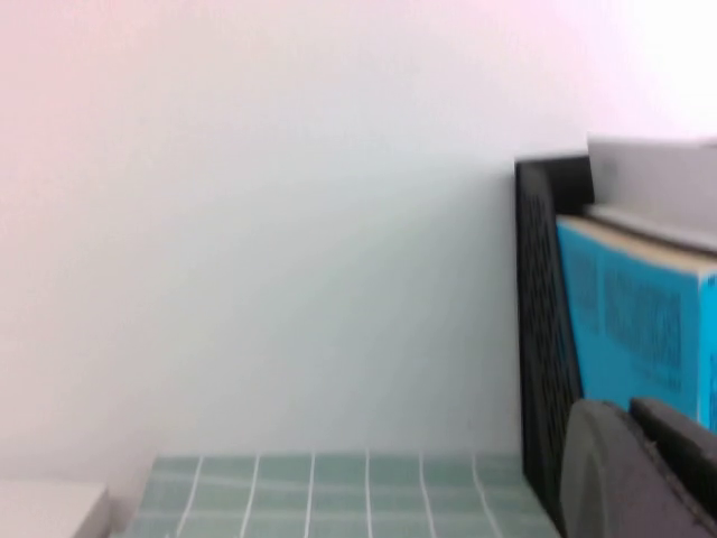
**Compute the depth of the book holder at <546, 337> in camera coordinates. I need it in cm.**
53 cm

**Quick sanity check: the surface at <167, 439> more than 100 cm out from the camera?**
No

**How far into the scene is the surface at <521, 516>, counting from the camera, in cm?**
55 cm

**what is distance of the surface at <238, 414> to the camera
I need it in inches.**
24 in

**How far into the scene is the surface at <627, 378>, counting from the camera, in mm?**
395 mm

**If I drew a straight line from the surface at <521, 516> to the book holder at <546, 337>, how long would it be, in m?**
0.15 m

